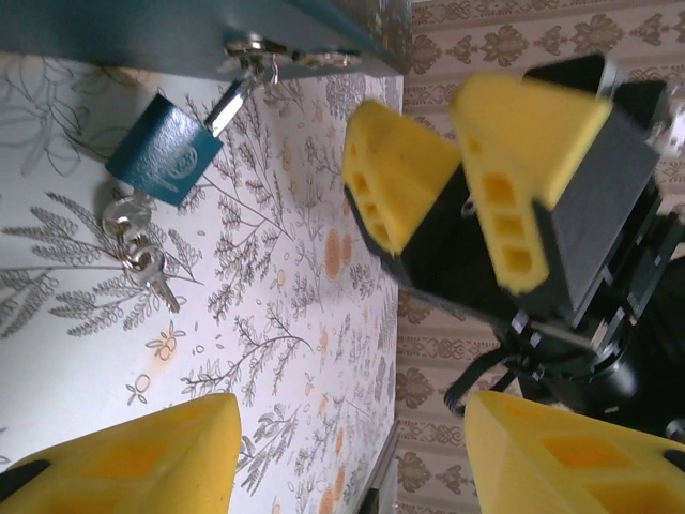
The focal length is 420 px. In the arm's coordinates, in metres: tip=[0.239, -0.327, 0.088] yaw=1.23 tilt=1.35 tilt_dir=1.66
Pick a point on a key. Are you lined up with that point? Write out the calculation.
Key: pixel (148, 263)
Going straight down, the gripper lands at: (89, 386)
Gap right in the picture ~ 0.022 m
Gap up in the picture ~ 0.032 m
Picture right, in the arm's axes = (cos(yaw), sin(yaw)) = (cos(1.23), sin(1.23)) = (0.334, 0.942)
Picture up, in the arm's axes = (-sin(yaw), cos(yaw)) = (-0.942, 0.334)
Move = gap right * picture right + gap up * picture up = 0.022 * (0.334, 0.942) + 0.032 * (-0.942, 0.334) = (-0.023, 0.031) m
Goal = tip + move = (0.239, -0.327) + (-0.023, 0.031) = (0.216, -0.296) m
Distance to move = sqrt((-0.023)**2 + 0.031**2) = 0.039 m
Lined up (within 0.02 m)? 0.039 >= 0.02, so no
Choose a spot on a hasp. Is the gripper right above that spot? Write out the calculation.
Hasp: pixel (257, 48)
Going straight down, the gripper lands at: (89, 386)
Gap right in the picture ~ 0.007 m
Gap up in the picture ~ 0.086 m
Picture right, in the arm's axes = (cos(yaw), sin(yaw)) = (cos(1.23), sin(1.23)) = (0.334, 0.942)
Picture up, in the arm's axes = (-sin(yaw), cos(yaw)) = (-0.942, 0.334)
Move = gap right * picture right + gap up * picture up = 0.007 * (0.334, 0.942) + 0.086 * (-0.942, 0.334) = (-0.079, 0.035) m
Goal = tip + move = (0.239, -0.327) + (-0.079, 0.035) = (0.160, -0.292) m
Distance to move = sqrt((-0.079)**2 + 0.035**2) = 0.086 m
Lined up (within 0.02 m)? 0.086 >= 0.02, so no
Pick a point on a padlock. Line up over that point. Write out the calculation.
Padlock: pixel (163, 161)
Going straight down, the gripper lands at: (89, 386)
Gap right in the picture ~ 0.006 m
Gap up in the picture ~ 0.061 m
Picture right, in the arm's axes = (cos(yaw), sin(yaw)) = (cos(1.23), sin(1.23)) = (0.334, 0.942)
Picture up, in the arm's axes = (-sin(yaw), cos(yaw)) = (-0.942, 0.334)
Move = gap right * picture right + gap up * picture up = 0.006 * (0.334, 0.942) + 0.061 * (-0.942, 0.334) = (-0.055, 0.026) m
Goal = tip + move = (0.239, -0.327) + (-0.055, 0.026) = (0.184, -0.301) m
Distance to move = sqrt((-0.055)**2 + 0.026**2) = 0.061 m
Already lined up (within 0.02 m)? 0.061 >= 0.02, so no
